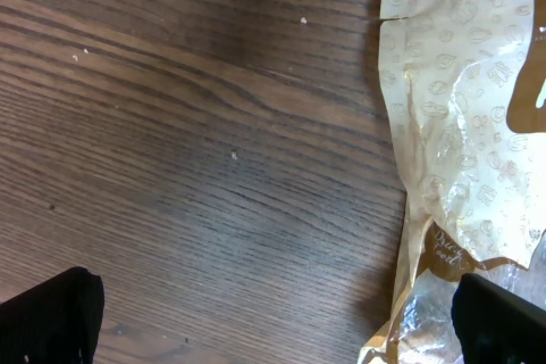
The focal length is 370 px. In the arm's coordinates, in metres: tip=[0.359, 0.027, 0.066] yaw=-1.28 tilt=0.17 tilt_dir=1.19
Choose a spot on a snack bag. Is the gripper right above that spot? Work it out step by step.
Snack bag: pixel (507, 55)
Spot straight below the gripper: (294, 180)
Gap right in the image ≈ 0.066 m
Gap up in the image ≈ 0.057 m
Image right, in the arm's axes = (cos(yaw), sin(yaw)) = (cos(-1.28), sin(-1.28)) = (0.287, -0.958)
Image up, in the arm's axes = (-sin(yaw), cos(yaw)) = (0.958, 0.287)
Move = gap right × image right + gap up × image up = 0.066 × (0.287, -0.958) + 0.057 × (0.958, 0.287) = (0.074, -0.047) m
Goal = tip + move = (0.359, 0.027) + (0.074, -0.047) = (0.433, -0.020) m
Distance to move = √(0.074² + (-0.047)²) = 0.088 m
Lined up (within 0.02 m)? 0.088 ≥ 0.02, so no
